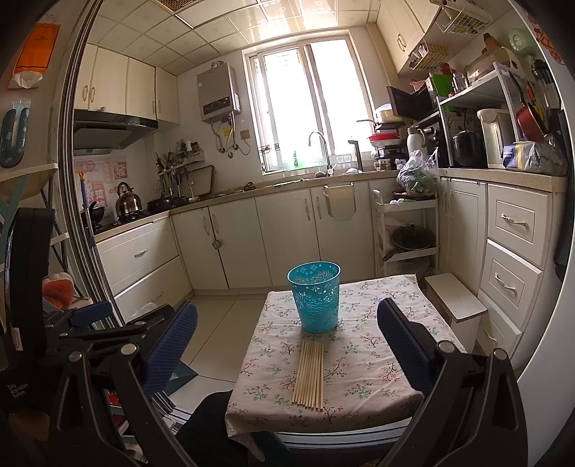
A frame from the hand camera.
Question: What's farther from the viewpoint: the tabletop seen at (377, 363) or the surface at (351, 325)?
Answer: surface at (351, 325)

Question: Guess how far the surface at (431, 234) is from the lens. I need it in cm.
Answer: 115

Question: Which lies at a shorter distance from the camera: the surface at (233, 321) or the surface at (333, 111)?
Answer: surface at (233, 321)

Question: I'd like the distance from the camera to the surface at (288, 244). I need it in cm.
Answer: 151

Question: How far away does the surface at (134, 194) sit from the point where this was shot? I need it in cm.
Answer: 146

Question: distance from camera to the surface at (347, 272)? I need it in cm.
Answer: 149

